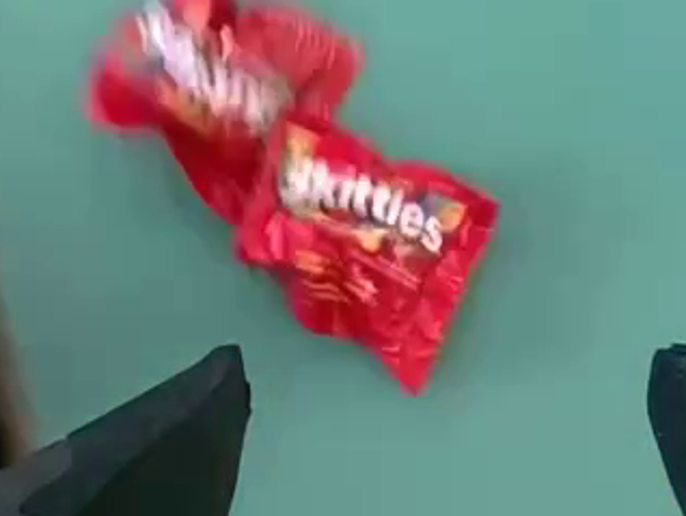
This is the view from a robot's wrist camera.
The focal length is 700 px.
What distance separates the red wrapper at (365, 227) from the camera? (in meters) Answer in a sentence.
The camera is 0.224 metres from the red wrapper at (365, 227).

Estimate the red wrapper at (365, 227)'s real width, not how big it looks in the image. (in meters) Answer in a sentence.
That'd be about 0.075 metres.

